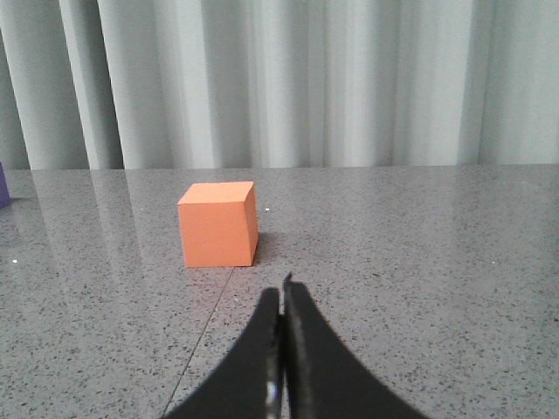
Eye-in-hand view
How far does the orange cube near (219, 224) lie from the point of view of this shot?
About 14.7 in from the camera.
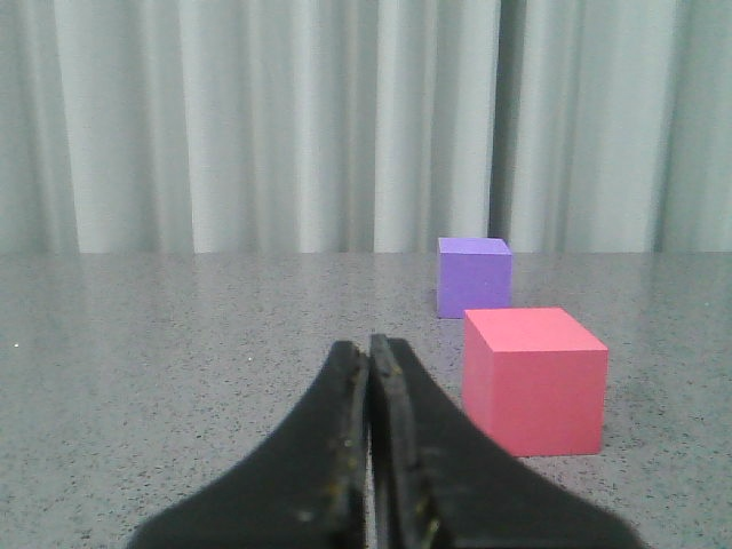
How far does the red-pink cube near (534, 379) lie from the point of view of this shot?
About 11.3 in from the camera.
